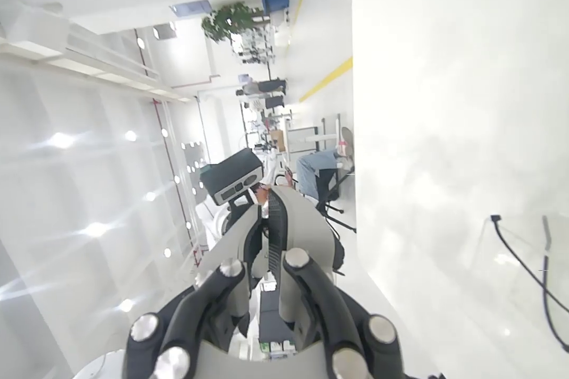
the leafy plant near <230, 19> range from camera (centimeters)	491
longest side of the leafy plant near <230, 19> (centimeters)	121
